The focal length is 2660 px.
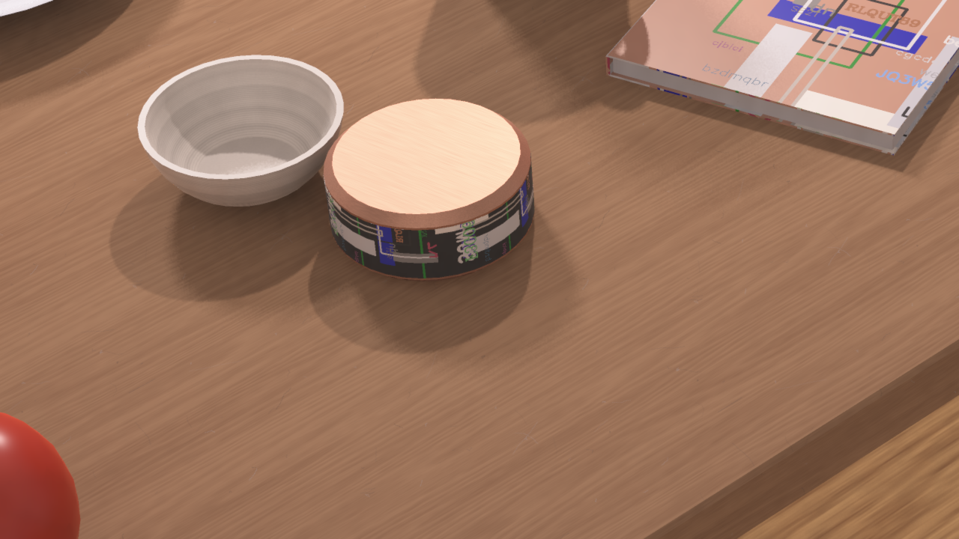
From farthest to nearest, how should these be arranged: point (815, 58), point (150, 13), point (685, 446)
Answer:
point (150, 13) → point (815, 58) → point (685, 446)

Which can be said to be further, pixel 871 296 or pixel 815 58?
pixel 815 58

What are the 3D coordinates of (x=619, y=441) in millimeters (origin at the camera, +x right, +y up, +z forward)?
(52, -64, 996)

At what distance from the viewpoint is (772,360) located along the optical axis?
3.361ft

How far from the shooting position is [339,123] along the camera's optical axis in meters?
1.107

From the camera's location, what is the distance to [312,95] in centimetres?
114.1

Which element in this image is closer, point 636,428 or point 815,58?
point 636,428

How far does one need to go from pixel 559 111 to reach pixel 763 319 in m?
0.163

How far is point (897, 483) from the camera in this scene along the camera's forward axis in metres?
1.915

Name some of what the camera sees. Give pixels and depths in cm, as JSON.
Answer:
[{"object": "can", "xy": [429, 189], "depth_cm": 106.4}]

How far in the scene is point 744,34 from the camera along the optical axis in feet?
3.848

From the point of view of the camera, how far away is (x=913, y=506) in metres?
1.897

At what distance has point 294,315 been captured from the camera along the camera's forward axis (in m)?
1.065

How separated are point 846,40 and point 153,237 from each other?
12.35 inches

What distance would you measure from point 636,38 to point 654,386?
8.51 inches

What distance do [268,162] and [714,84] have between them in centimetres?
19.5

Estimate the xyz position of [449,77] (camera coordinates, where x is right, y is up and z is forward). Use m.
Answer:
(-0.013, 0.086, 1.182)

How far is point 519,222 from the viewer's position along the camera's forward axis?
107.8 centimetres
